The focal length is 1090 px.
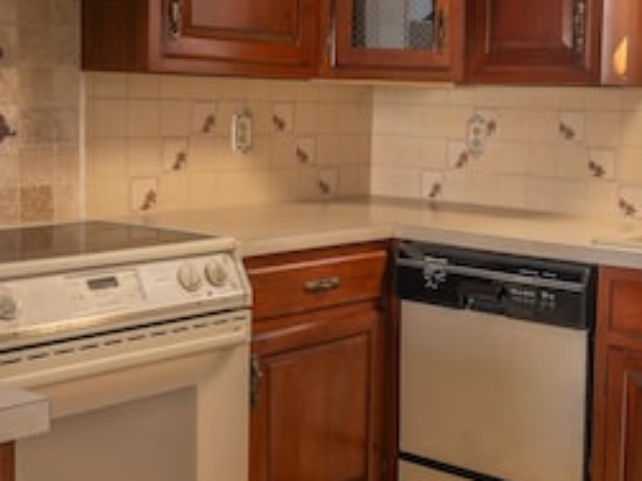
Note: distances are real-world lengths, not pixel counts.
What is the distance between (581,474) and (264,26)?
1504mm

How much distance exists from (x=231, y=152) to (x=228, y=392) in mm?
987

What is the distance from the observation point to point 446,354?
303 cm

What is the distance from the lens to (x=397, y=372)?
10.4 ft

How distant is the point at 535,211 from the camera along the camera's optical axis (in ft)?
11.4

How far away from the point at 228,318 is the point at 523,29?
1.23m

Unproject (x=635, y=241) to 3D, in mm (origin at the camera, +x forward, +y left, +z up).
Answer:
(2759, -816, -4)

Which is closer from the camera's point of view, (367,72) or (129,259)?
(129,259)

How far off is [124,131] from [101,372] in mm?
950

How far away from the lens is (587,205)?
3.37m

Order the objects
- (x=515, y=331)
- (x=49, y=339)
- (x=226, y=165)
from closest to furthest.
(x=49, y=339)
(x=515, y=331)
(x=226, y=165)

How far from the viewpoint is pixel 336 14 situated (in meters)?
3.28

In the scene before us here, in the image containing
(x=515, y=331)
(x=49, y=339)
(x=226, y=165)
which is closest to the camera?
(x=49, y=339)

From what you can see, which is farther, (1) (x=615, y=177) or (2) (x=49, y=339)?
(1) (x=615, y=177)

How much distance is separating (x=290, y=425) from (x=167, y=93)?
1053 mm

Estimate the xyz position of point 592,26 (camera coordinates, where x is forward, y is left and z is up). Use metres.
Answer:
(2.98, -0.76, 0.60)

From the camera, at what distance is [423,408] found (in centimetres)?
311

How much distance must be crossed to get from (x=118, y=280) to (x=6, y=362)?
323 mm

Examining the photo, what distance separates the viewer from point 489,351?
115 inches

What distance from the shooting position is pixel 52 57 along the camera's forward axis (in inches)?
118

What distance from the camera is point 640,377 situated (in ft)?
8.63

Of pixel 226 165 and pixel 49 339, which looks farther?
pixel 226 165

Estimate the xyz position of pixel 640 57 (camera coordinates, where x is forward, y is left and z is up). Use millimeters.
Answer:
(3151, -954, 546)
